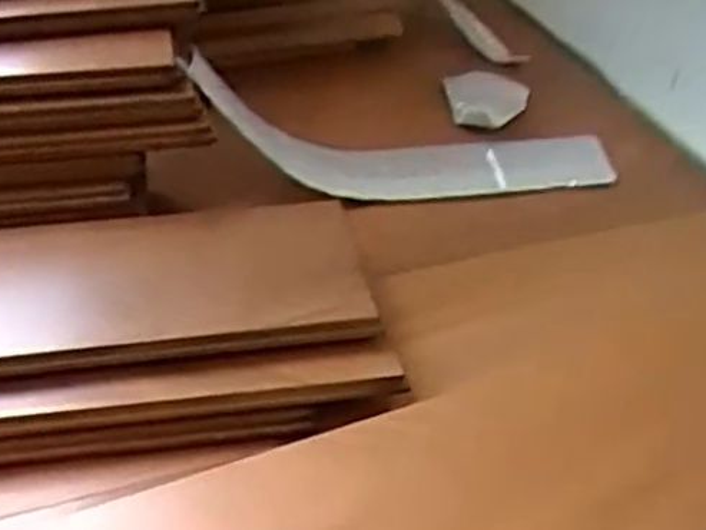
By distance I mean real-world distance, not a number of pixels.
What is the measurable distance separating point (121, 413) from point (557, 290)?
0.305 meters

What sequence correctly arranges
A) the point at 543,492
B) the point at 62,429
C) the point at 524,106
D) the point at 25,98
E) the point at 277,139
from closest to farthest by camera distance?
the point at 543,492, the point at 62,429, the point at 25,98, the point at 277,139, the point at 524,106

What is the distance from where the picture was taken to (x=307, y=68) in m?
0.870

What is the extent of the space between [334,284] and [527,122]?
1.021 feet

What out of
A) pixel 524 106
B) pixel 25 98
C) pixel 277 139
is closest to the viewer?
pixel 25 98

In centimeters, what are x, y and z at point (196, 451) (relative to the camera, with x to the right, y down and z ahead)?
(-9.6, 11.5, 54.5)

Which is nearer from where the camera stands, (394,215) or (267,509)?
(267,509)

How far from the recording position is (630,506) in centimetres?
47.3

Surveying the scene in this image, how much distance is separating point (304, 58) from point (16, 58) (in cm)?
32.0

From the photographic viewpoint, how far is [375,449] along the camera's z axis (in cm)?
50.4

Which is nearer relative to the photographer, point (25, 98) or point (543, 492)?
point (543, 492)

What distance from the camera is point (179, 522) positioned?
47.1 centimetres

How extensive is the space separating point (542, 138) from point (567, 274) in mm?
178

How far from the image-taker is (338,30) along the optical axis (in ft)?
2.793

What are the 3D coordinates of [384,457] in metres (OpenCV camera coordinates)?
(0.017, 0.107, 0.499)

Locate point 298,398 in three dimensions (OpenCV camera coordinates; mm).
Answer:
(-33, 82, 547)

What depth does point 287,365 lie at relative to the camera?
0.550 meters

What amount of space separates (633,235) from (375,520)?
0.327m

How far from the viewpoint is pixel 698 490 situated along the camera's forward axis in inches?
18.83

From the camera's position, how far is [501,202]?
73.2cm

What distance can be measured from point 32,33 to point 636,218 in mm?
474

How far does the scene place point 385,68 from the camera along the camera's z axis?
88.1 centimetres

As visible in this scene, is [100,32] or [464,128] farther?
[464,128]
